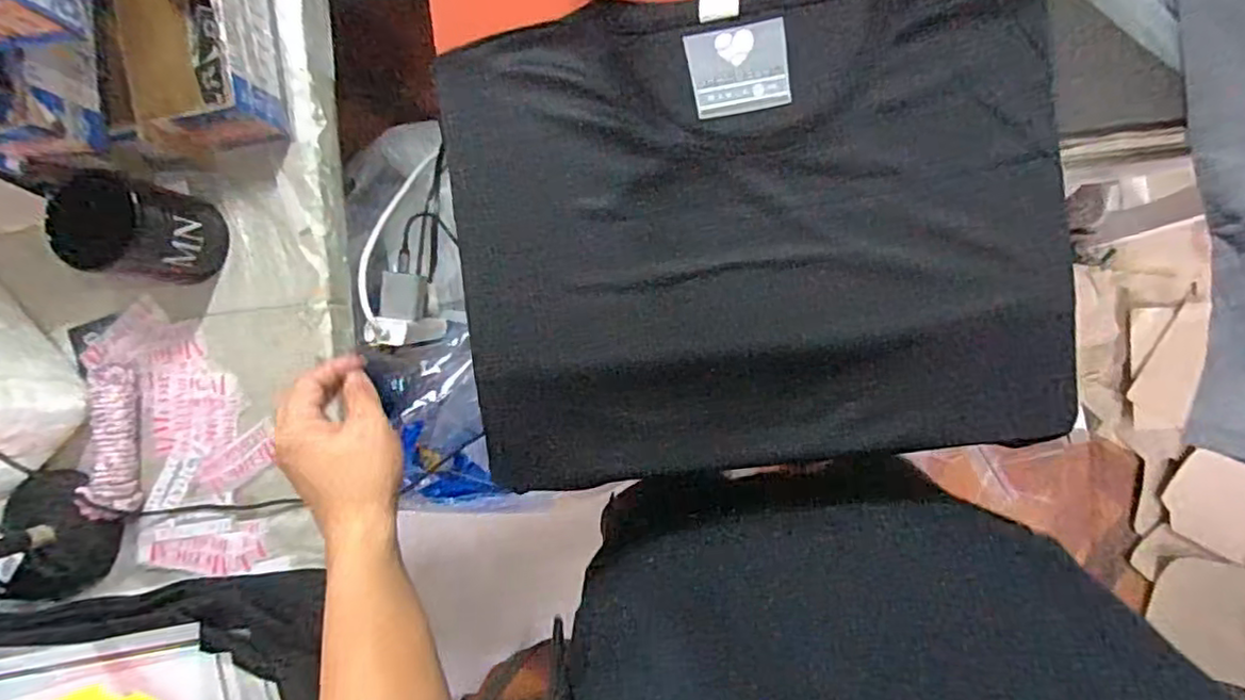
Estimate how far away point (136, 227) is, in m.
0.535
